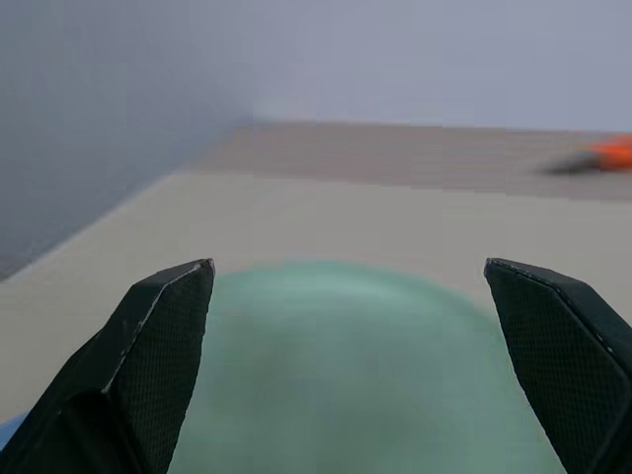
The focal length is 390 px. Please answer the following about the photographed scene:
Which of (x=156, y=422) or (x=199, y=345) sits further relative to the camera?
(x=199, y=345)

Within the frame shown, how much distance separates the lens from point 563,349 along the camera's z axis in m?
0.069

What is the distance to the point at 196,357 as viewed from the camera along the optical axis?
86 millimetres

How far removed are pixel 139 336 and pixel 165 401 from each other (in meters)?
0.015

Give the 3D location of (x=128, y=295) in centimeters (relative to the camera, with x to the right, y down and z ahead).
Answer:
(-3.5, 1.1, 7.2)

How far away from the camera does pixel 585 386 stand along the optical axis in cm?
6.4

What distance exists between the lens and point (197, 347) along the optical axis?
88 mm

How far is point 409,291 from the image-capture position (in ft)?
0.762

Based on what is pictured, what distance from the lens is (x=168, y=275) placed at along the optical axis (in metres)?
0.082

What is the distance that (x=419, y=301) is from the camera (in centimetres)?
22.4

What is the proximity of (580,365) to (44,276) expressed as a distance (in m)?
0.335

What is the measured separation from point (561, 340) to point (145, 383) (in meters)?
0.073

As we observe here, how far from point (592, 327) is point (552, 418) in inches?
0.85

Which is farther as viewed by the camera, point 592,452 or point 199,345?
point 199,345

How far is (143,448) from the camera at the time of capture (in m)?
0.062

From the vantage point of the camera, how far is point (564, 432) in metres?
0.070

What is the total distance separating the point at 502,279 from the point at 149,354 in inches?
3.06

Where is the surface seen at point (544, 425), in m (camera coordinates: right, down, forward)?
(0.045, 0.037, 0.075)

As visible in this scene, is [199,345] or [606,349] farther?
[199,345]

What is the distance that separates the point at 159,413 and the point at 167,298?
0.020 m

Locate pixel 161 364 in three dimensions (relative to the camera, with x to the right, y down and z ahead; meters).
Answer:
(-0.028, 0.023, 0.069)
